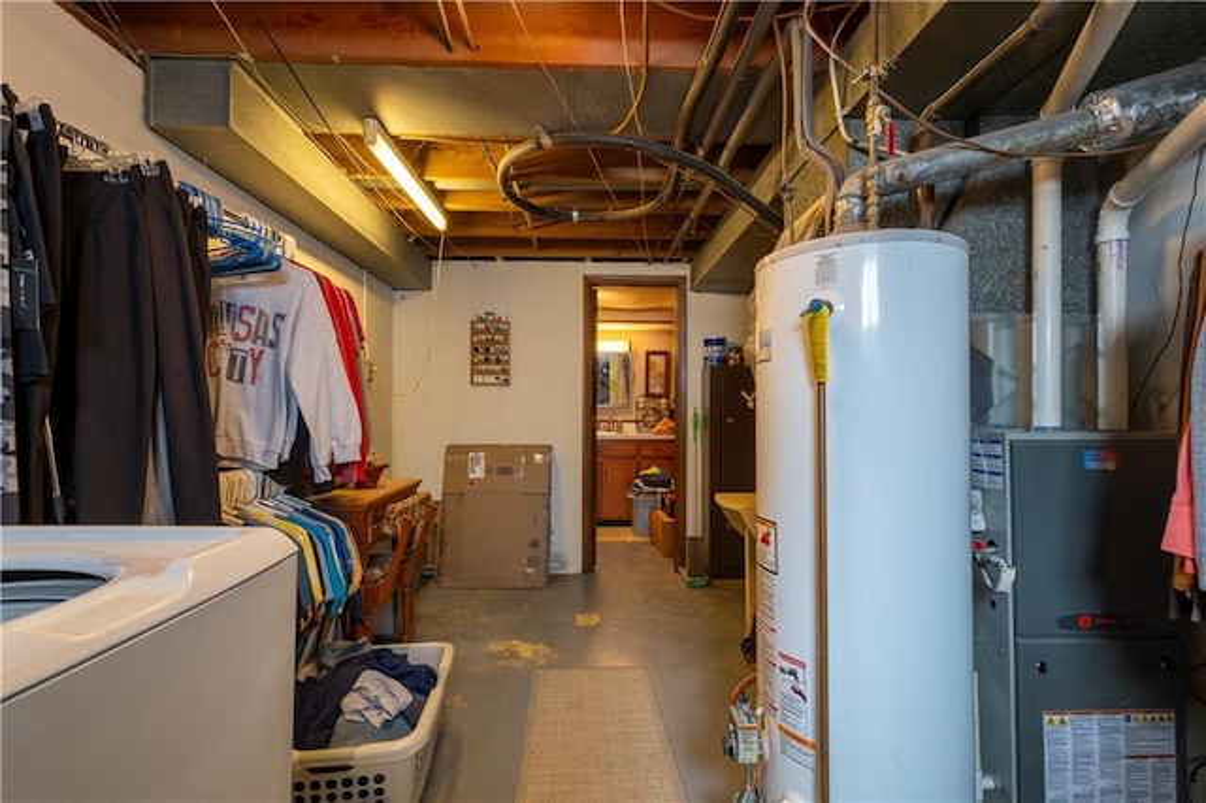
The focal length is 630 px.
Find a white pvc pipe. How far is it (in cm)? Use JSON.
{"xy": [1046, 291], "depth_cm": 182.9}
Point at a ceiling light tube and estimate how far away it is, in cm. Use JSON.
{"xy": [404, 172], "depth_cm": 275.0}
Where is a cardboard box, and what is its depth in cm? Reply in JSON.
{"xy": [496, 517], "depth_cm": 443.0}
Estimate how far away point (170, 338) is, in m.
1.58
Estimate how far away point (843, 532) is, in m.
1.49
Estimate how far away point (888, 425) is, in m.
1.48
